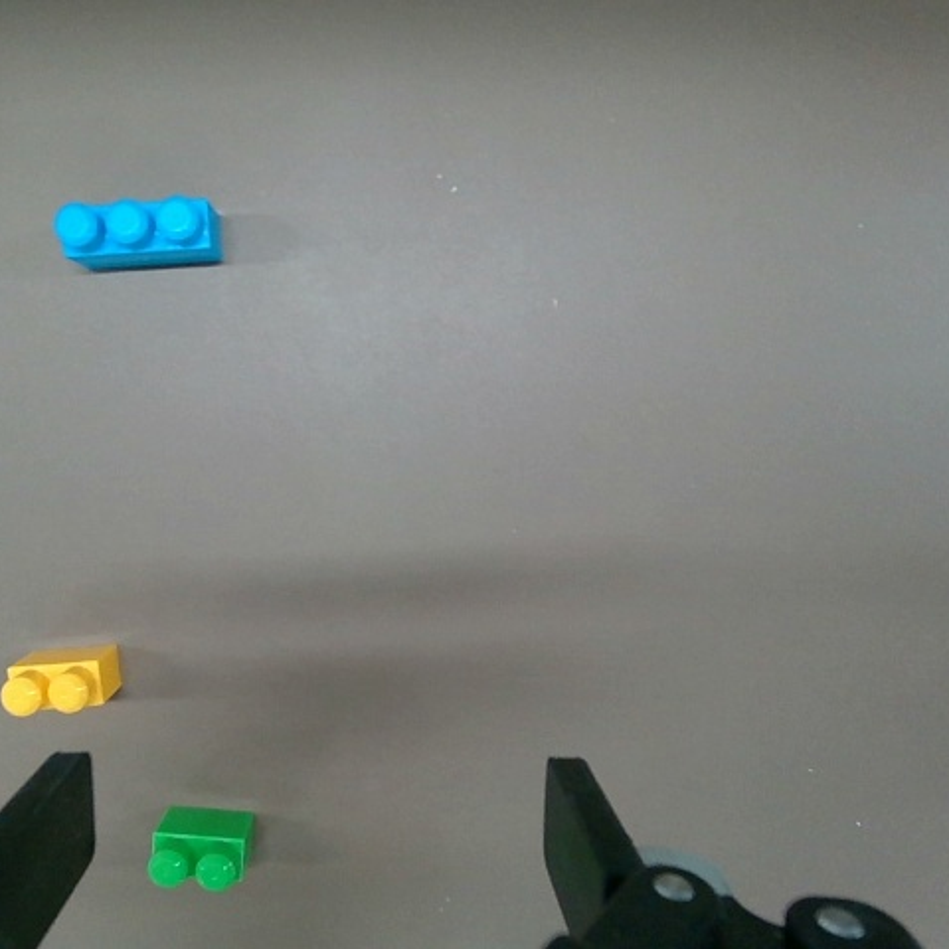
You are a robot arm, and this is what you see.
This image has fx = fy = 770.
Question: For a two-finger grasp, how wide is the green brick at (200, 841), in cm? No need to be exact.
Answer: around 6 cm

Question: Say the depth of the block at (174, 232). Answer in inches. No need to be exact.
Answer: around 18 in

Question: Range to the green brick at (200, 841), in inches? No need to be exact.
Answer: around 20 in

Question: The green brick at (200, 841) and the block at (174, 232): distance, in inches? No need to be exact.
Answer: around 16 in

